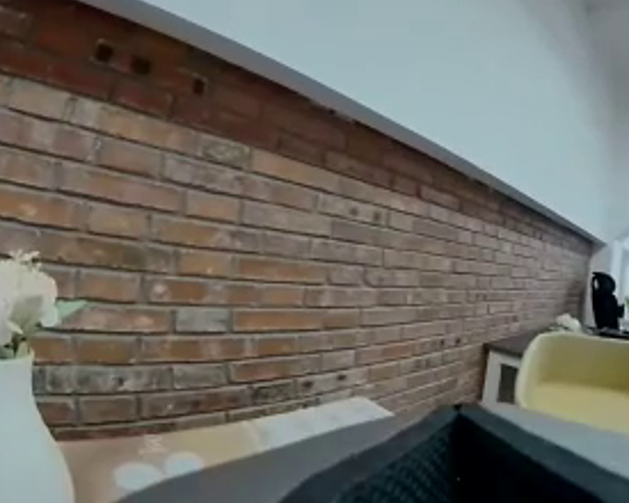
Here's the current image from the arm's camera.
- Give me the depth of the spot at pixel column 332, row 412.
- About 728 millimetres from the camera.
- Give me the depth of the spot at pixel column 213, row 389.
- About 802 millimetres from the camera.
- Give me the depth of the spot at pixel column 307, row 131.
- About 877 millimetres from the camera.
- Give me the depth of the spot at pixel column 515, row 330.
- About 1584 millimetres from the camera.
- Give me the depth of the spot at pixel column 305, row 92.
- About 783 millimetres from the camera.
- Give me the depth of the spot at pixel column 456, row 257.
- About 1243 millimetres from the camera.
